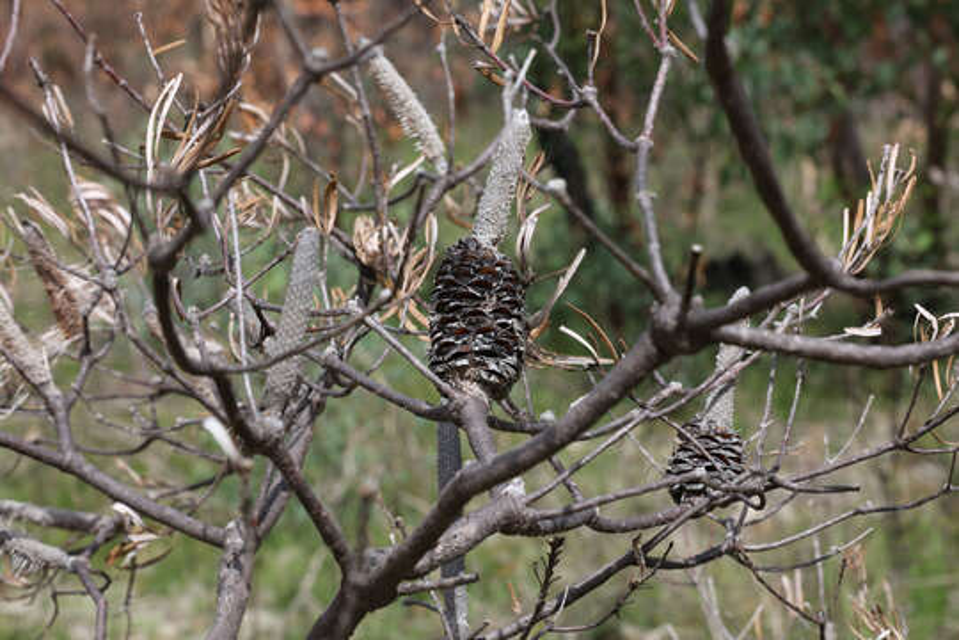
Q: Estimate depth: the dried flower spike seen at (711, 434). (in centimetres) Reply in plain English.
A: The distance between the lens and the dried flower spike seen at (711, 434) is 77.4 cm.
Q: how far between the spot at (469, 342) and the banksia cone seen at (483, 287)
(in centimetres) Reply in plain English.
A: The distance of the spot at (469, 342) from the banksia cone seen at (483, 287) is about 3.2 cm.
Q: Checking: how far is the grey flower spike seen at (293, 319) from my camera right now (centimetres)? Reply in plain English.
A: Looking through the camera, the grey flower spike seen at (293, 319) is about 71.9 cm away.
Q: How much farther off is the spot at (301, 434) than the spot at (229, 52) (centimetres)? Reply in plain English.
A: Seen from the camera, the spot at (301, 434) lies further off than the spot at (229, 52) by about 19.3 cm.
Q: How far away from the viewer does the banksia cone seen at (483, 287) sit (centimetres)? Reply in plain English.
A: The estimated depth of the banksia cone seen at (483, 287) from the camera is 75.8 cm.
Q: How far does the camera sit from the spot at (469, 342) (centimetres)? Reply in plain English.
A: The camera sees the spot at (469, 342) at a depth of 74.7 cm.
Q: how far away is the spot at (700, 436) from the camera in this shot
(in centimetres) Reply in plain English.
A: The spot at (700, 436) appears at a camera distance of 77.6 cm.
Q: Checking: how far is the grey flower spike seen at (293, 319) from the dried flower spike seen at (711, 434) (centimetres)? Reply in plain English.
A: From the grey flower spike seen at (293, 319) to the dried flower spike seen at (711, 434) it is 23.6 cm.
